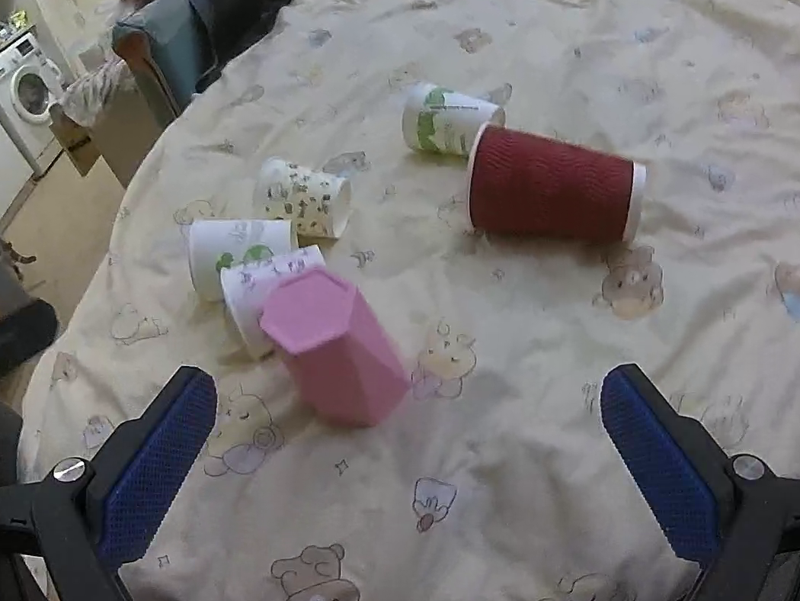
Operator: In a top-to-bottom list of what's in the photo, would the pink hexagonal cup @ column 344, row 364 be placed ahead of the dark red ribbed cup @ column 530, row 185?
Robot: No.
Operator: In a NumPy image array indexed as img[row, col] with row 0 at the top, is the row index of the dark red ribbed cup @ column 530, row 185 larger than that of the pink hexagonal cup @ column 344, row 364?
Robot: No.
